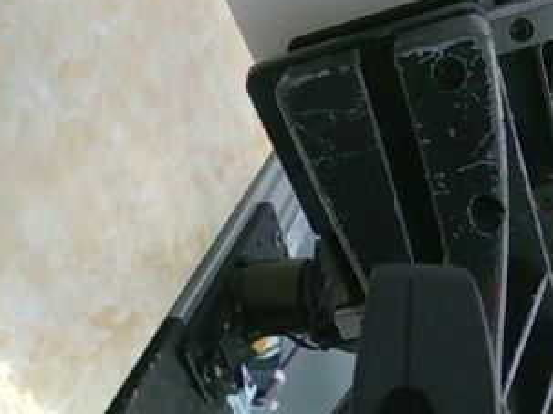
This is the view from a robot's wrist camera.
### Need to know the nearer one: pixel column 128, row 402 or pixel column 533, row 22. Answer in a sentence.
Measured from the camera, the closer of pixel column 128, row 402 and pixel column 533, row 22 is pixel column 533, row 22.

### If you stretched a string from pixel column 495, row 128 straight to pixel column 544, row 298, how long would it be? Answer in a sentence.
As the crow flies, pixel column 495, row 128 to pixel column 544, row 298 is 6.0 cm.

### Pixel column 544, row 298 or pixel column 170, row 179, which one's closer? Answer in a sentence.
In this photo, of pixel column 170, row 179 and pixel column 544, row 298, the one closer to the camera is pixel column 544, row 298.

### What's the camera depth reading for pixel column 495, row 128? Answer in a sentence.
Seen from the camera, pixel column 495, row 128 lies at a depth of 18.0 cm.

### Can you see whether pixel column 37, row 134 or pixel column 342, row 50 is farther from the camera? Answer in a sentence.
Of pixel column 37, row 134 and pixel column 342, row 50, the one sitting further away is pixel column 37, row 134.

